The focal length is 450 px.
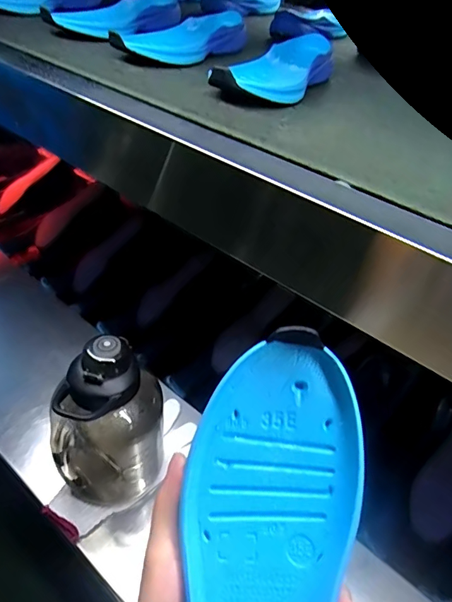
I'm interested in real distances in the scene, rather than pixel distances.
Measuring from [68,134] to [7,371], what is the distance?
0.39m

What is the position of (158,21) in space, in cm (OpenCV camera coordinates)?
(-11.2, -46.0, 73.4)

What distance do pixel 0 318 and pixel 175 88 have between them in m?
0.52

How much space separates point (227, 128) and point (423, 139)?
0.707 ft

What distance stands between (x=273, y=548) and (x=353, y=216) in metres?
0.24

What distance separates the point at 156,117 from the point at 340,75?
0.34m

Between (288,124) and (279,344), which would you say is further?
(288,124)

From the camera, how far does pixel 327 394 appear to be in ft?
0.80

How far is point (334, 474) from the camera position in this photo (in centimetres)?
23.7

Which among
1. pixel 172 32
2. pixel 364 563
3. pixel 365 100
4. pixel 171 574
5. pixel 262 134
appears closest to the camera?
pixel 171 574

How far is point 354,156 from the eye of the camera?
1.411 feet

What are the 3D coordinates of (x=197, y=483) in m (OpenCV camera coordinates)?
(-0.015, 0.098, 0.240)

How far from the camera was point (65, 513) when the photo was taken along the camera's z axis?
1.774 ft

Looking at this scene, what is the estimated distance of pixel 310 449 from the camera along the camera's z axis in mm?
242

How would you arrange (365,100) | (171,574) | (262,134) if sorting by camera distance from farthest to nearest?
1. (365,100)
2. (262,134)
3. (171,574)

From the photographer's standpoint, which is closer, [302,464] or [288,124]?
[302,464]

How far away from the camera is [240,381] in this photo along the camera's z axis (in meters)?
0.25

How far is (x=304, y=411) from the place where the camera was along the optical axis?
244 millimetres

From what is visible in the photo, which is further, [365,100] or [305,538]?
[365,100]

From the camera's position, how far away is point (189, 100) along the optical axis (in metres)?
0.51

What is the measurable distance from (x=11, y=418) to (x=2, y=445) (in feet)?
0.13

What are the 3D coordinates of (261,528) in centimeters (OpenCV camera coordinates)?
(1.9, 12.0, 23.6)

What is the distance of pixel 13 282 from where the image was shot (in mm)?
870
